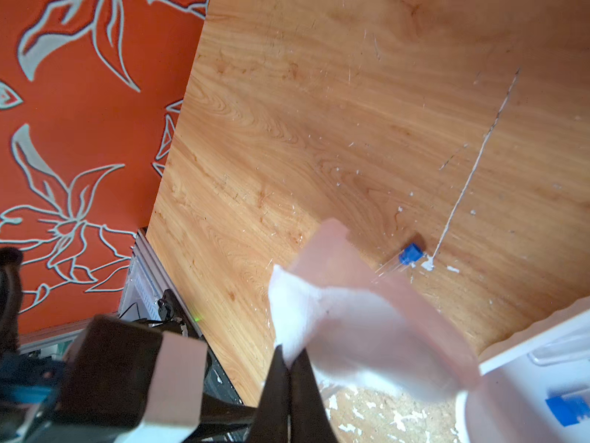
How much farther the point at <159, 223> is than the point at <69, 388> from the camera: twenty-one inches.
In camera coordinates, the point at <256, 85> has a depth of sixteen inches.
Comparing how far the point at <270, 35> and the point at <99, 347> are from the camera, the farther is the point at <270, 35>.
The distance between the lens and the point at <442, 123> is ten inches.
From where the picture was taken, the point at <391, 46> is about eleven inches away.
